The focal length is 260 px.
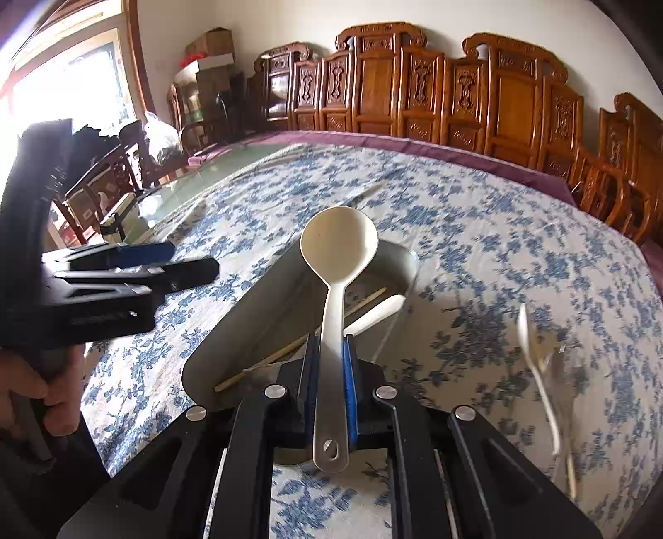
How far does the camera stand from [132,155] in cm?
117.1

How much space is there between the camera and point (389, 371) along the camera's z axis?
20.1 centimetres

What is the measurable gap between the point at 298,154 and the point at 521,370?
66.6 cm

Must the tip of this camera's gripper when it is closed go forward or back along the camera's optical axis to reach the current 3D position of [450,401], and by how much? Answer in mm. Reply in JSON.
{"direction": "forward", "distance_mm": 44}

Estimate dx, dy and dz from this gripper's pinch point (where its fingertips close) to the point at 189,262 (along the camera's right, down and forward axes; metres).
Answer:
(-0.084, -0.047, 0.005)

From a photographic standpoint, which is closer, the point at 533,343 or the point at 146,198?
the point at 533,343

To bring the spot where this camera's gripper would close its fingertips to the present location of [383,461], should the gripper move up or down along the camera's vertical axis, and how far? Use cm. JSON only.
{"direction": "down", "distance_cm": 9.5}

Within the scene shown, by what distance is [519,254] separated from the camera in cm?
28.1

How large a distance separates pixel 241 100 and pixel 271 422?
2045 millimetres

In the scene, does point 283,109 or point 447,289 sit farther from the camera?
point 283,109

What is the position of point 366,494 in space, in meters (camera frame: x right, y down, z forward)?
(0.025, 0.151, 0.131)

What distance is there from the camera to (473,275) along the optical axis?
265mm

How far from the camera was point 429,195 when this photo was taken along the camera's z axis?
1.331ft

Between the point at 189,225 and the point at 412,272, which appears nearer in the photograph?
the point at 412,272

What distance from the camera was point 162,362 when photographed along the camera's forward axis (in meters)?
0.223

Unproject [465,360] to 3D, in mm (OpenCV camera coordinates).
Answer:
(120, 72, 196)

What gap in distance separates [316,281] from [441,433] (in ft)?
0.749

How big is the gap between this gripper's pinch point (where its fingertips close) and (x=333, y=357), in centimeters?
1.7

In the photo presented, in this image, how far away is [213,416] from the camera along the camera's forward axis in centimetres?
6.9

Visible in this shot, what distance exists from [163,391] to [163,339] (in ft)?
0.227

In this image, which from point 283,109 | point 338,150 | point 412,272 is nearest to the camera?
point 412,272

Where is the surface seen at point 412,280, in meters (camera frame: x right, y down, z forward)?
(0.068, 0.000, 0.204)

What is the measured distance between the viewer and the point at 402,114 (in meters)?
1.023

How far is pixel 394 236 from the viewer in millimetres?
330

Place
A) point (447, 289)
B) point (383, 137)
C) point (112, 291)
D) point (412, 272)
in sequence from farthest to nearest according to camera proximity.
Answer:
point (383, 137) → point (447, 289) → point (412, 272) → point (112, 291)

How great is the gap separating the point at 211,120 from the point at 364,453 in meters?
1.954

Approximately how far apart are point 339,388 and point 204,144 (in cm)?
183.7
